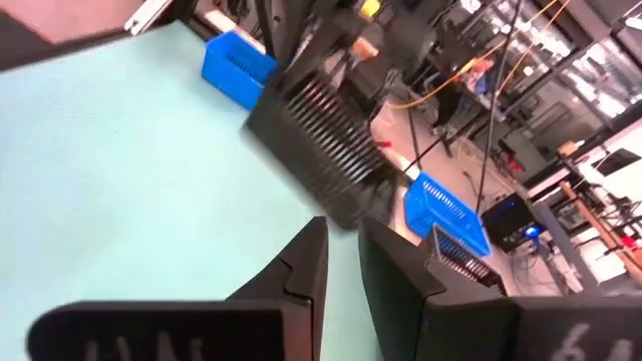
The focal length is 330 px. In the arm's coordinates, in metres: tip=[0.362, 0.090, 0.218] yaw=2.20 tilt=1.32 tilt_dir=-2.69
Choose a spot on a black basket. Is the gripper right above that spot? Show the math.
Black basket: pixel (448, 254)
Where the gripper would land: below the picture
Error right in the picture ≈ 0.335 m
Error up in the picture ≈ 0.251 m
Picture right, in the arm's axes = (cos(yaw), sin(yaw)) = (cos(2.20), sin(2.20)) = (-0.589, 0.808)
Picture up, in the arm's axes = (-sin(yaw), cos(yaw)) = (-0.808, -0.589)
Move = error right × picture right + error up × picture up = 0.335 × (-0.589, 0.808) + 0.251 × (-0.808, -0.589) = (-0.400, 0.123) m
Goal = tip + move = (0.362, 0.090) + (-0.400, 0.123) = (-0.038, 0.213) m
Distance to move = √((-0.400)² + 0.123²) = 0.418 m
Lined up (within 0.02 m)? 0.418 ≥ 0.02, so no
